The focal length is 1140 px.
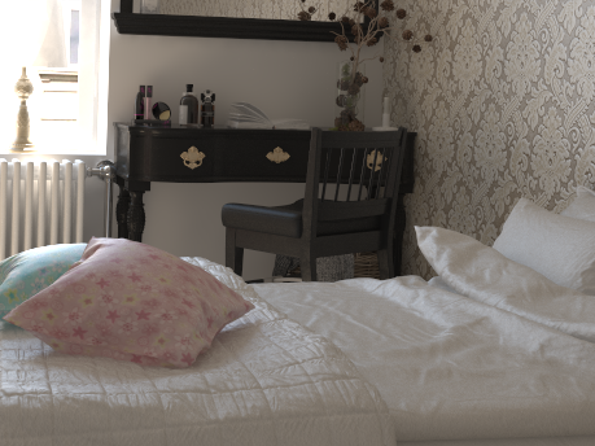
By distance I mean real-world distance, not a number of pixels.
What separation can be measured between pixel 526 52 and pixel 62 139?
191 centimetres

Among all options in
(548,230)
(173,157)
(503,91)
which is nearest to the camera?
(548,230)

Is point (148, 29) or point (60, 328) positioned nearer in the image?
point (60, 328)

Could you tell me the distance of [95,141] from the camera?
15.1 feet

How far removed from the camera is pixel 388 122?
4.38 metres

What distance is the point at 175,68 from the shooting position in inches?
173

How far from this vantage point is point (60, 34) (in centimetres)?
424

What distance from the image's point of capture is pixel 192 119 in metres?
4.24

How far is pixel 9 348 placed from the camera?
2.04 metres

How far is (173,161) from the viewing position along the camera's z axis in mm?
4013

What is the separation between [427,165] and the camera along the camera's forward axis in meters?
4.29

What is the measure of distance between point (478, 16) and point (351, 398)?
2.35 m

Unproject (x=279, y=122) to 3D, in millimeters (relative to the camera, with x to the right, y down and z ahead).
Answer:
(-68, -377, 4295)

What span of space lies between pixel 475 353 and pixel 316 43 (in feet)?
8.31

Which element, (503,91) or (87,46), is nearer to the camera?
(503,91)

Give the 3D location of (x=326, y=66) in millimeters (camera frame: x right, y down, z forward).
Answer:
(115, -628, 4593)

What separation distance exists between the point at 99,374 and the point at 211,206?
104 inches

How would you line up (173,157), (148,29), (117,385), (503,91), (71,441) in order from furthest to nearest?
(148,29) > (173,157) > (503,91) > (117,385) > (71,441)

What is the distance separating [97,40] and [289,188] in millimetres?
981

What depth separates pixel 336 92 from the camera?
438cm

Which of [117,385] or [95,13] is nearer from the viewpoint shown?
[117,385]

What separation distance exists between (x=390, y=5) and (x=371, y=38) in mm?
180

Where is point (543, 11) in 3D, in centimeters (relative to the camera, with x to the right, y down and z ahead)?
(74, -64, 349)
